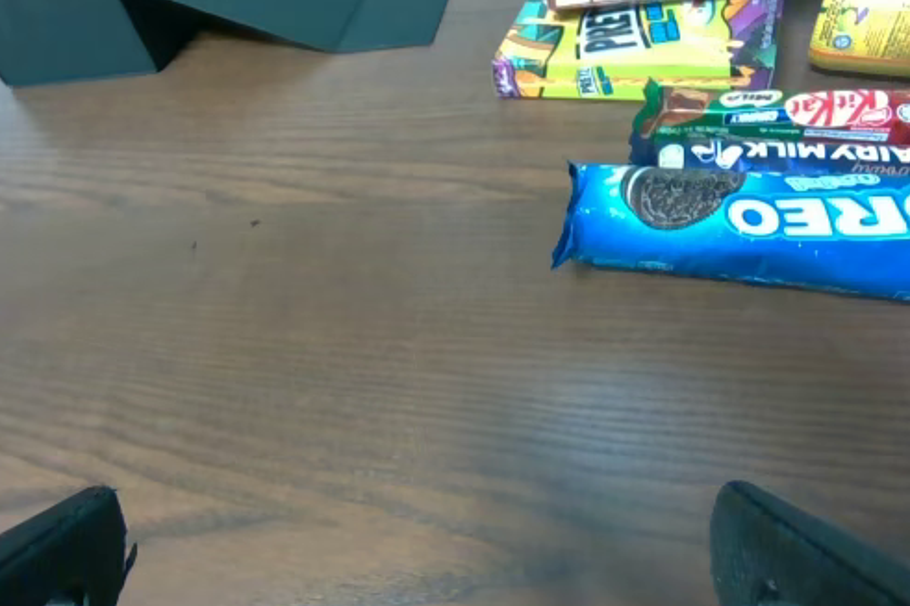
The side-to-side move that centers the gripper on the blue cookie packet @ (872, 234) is 0.166 m right.
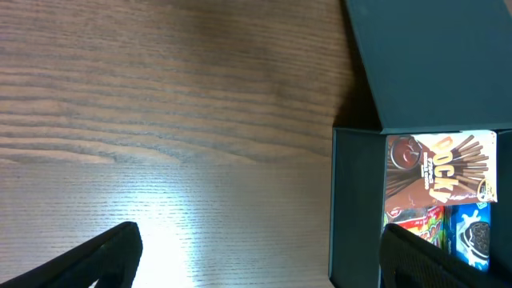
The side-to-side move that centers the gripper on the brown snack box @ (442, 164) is 0.177 m right.
